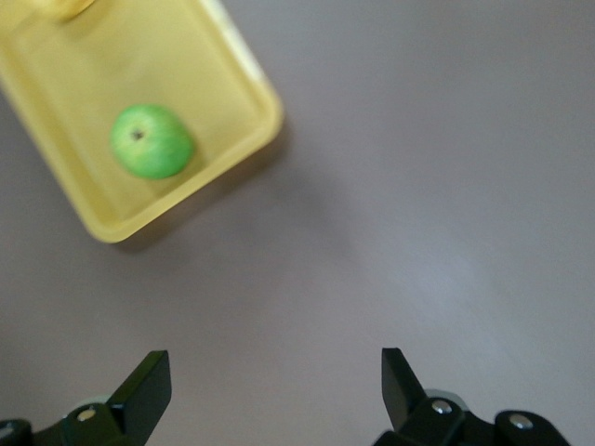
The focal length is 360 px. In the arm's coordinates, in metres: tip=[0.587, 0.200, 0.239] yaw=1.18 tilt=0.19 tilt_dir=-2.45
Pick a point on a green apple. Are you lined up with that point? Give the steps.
Green apple: pixel (152, 141)
Spot straight below the gripper: (324, 271)
Error right in the picture ≈ -0.162 m
Error up in the picture ≈ 0.140 m
Picture right, in the arm's axes = (cos(yaw), sin(yaw)) = (cos(1.18), sin(1.18)) = (0.381, 0.925)
Picture up, in the arm's axes = (-sin(yaw), cos(yaw)) = (-0.925, 0.381)
Move = error right · picture right + error up · picture up = -0.162 · (0.381, 0.925) + 0.140 · (-0.925, 0.381) = (-0.191, -0.097) m
New position = tip + move = (0.587, 0.200) + (-0.191, -0.097) = (0.396, 0.103) m
Distance to move = √((-0.191)² + (-0.097)²) = 0.214 m
Lined up (within 0.02 m)? 0.214 ≥ 0.02, so no
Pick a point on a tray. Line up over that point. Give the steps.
Tray: pixel (177, 55)
Spot straight below the gripper: (324, 271)
Error right in the picture ≈ -0.167 m
Error up in the picture ≈ 0.253 m
Picture right, in the arm's axes = (cos(yaw), sin(yaw)) = (cos(1.18), sin(1.18)) = (0.381, 0.925)
Picture up, in the arm's axes = (-sin(yaw), cos(yaw)) = (-0.925, 0.381)
Move = error right · picture right + error up · picture up = -0.167 · (0.381, 0.925) + 0.253 · (-0.925, 0.381) = (-0.298, -0.058) m
New position = tip + move = (0.587, 0.200) + (-0.298, -0.058) = (0.289, 0.142) m
Distance to move = √((-0.298)² + (-0.058)²) = 0.304 m
Lined up before the move (within 0.02 m)? 0.304 ≥ 0.02, so no
